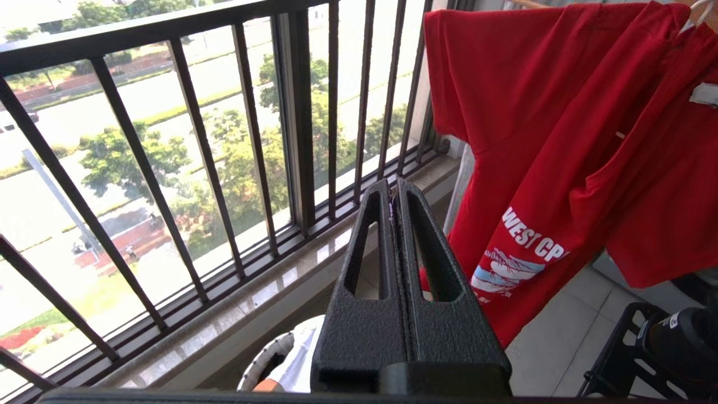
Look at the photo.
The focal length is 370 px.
Prompt: What's the depth to the surface at (336, 260)?
Response: 1.47 m

